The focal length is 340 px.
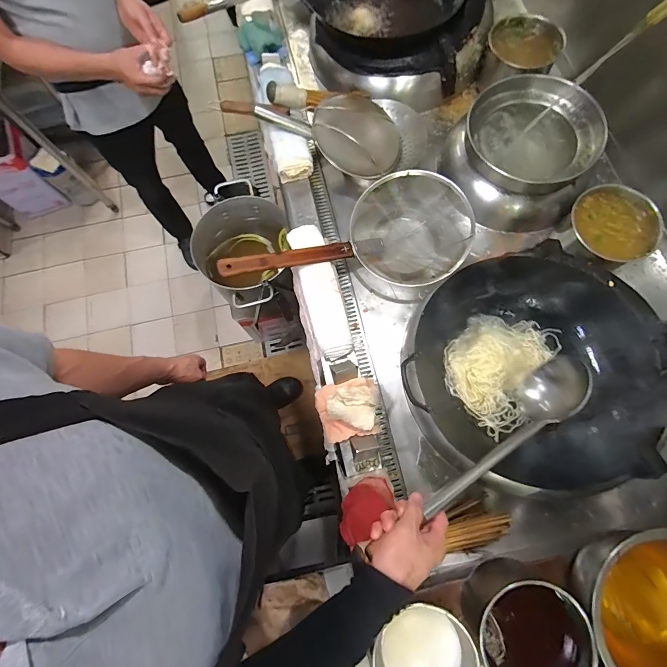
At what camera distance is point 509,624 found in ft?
1.862

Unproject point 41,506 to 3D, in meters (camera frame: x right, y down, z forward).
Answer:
(-0.168, 0.099, 0.196)

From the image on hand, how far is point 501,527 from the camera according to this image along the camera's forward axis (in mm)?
645

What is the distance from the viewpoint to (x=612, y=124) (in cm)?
98.8

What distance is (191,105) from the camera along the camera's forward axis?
6.369 feet

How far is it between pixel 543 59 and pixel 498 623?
4.159 feet

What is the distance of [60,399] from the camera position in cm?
24.3

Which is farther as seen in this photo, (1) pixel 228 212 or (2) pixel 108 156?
(2) pixel 108 156

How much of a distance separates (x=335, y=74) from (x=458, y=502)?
3.901ft

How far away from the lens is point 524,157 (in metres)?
0.837

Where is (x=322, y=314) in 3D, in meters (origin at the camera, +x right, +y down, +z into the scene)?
(-0.025, -0.044, 0.774)

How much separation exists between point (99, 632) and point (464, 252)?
84.1cm

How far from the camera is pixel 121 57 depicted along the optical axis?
0.792 m

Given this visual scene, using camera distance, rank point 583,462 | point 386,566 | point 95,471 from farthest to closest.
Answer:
point 583,462 > point 386,566 > point 95,471

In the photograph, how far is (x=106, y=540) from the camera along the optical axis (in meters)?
0.212

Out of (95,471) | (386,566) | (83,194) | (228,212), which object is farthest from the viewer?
(83,194)

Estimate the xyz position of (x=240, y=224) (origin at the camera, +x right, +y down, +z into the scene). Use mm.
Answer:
(-311, -363, 1134)

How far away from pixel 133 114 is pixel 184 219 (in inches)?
20.07

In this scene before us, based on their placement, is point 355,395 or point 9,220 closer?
point 355,395

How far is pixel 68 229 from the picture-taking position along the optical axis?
5.749 feet

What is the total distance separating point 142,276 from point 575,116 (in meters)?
1.769

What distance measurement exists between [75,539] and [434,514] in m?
0.419

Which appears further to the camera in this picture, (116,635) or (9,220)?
(9,220)
